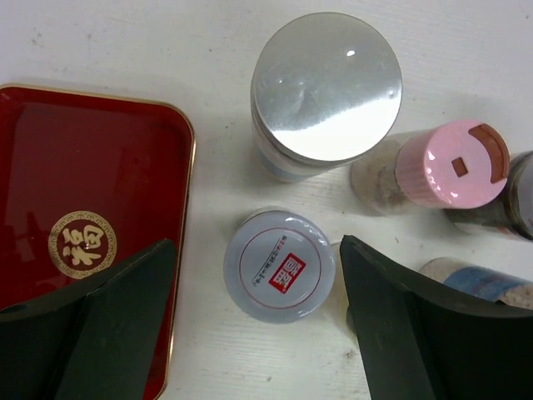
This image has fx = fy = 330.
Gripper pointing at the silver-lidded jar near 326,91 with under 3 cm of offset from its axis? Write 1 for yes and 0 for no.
0
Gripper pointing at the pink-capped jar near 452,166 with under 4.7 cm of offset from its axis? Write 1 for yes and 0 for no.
0
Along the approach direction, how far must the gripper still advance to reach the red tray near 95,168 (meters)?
0.111 m.
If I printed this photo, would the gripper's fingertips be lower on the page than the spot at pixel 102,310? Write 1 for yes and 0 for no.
0.
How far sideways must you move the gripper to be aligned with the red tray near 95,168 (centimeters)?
Left: 13.5 cm.
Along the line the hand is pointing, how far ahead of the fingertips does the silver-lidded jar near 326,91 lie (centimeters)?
2.9 cm.
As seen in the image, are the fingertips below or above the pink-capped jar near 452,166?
Below.
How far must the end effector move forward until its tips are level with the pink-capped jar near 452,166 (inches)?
1.6 in.
